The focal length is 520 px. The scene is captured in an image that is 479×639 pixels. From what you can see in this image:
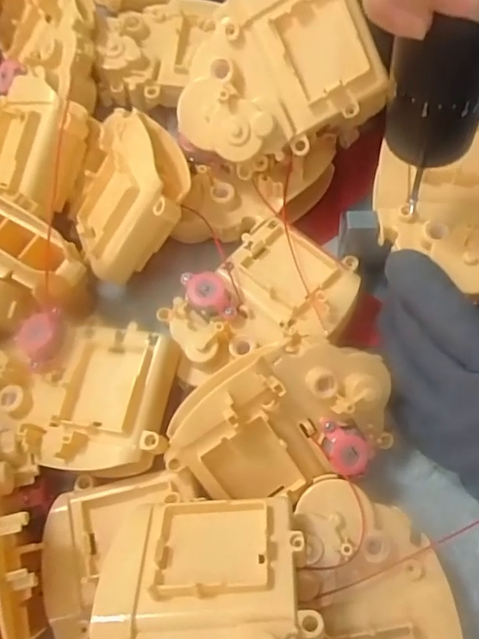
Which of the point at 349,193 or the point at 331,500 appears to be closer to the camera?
the point at 331,500

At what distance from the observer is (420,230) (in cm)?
24.1

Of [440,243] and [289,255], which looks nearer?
[440,243]

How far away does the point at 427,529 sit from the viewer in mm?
233

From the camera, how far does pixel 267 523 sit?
189 mm

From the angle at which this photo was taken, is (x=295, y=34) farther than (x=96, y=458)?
Yes

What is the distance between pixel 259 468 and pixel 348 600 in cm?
6.6

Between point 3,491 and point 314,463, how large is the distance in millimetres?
131

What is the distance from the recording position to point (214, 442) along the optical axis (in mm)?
217

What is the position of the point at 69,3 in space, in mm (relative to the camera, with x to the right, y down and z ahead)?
(-94, -175, 321)

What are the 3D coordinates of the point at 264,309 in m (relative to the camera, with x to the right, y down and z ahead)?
(0.013, -0.005, 0.263)

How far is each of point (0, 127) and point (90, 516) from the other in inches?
8.05

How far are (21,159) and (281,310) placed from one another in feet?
0.476

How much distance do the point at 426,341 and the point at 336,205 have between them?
0.120 m

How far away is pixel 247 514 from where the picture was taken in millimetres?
193

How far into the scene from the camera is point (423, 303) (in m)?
0.217

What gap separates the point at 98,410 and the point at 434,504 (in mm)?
166

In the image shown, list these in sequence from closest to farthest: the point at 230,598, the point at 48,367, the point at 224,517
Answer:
the point at 230,598 → the point at 224,517 → the point at 48,367

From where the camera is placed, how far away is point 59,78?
324 millimetres

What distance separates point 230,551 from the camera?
0.182 meters

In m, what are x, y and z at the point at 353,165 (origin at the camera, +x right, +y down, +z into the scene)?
(0.069, -0.091, 0.319)

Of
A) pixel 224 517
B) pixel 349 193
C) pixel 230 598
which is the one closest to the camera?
pixel 230 598

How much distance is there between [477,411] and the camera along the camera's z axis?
8.13 inches
